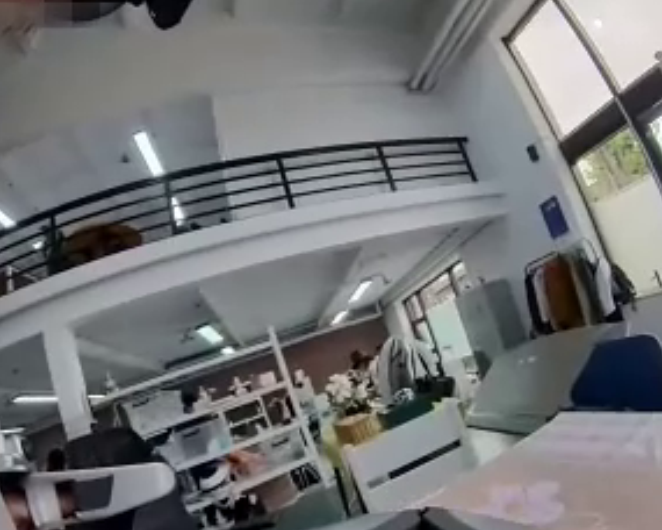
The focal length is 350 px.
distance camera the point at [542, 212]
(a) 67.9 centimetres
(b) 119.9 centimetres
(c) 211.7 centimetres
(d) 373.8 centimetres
d
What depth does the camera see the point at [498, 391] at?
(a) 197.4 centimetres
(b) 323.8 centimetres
b
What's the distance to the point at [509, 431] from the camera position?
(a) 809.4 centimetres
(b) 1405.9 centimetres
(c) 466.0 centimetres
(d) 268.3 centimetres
d
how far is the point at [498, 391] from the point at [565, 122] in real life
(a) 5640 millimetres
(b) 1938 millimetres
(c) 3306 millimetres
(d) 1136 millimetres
c
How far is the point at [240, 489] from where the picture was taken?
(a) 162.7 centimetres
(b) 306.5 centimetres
b
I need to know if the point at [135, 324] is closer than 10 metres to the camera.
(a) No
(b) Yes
b
